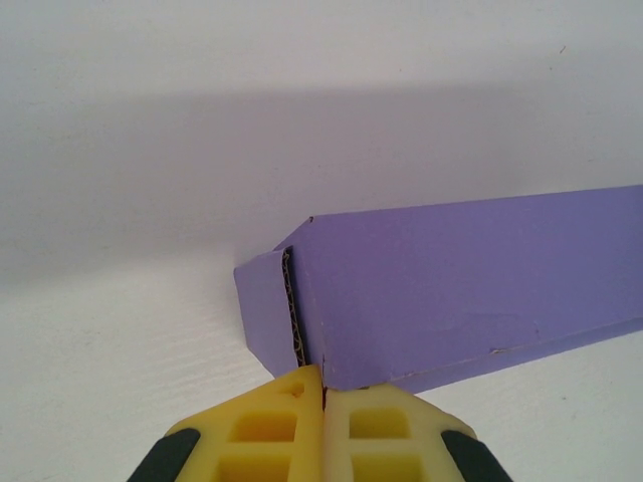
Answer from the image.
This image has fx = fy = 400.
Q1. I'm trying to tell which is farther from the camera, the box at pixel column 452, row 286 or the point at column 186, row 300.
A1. That's the point at column 186, row 300.

